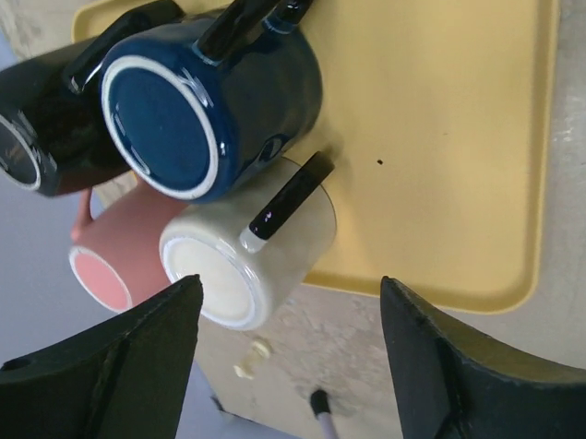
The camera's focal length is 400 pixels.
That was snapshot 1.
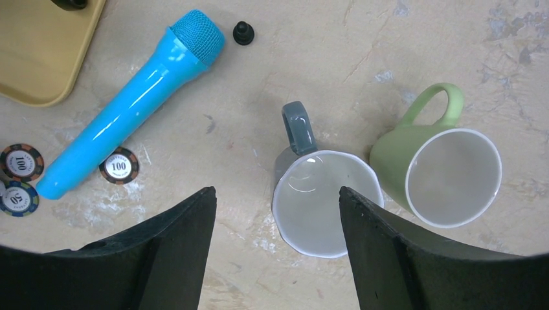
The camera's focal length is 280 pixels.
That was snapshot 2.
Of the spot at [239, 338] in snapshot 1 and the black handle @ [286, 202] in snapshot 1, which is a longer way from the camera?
The spot at [239, 338] in snapshot 1
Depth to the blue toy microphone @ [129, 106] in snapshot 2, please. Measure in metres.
0.254 meters
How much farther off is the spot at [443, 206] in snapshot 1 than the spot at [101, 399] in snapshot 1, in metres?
0.152 meters
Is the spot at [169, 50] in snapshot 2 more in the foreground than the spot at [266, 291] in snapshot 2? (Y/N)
Y
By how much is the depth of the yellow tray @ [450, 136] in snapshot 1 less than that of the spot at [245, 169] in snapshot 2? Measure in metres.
0.104 meters
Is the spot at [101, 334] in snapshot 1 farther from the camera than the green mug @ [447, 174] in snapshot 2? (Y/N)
N
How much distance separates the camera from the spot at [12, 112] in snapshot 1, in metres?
0.196 meters
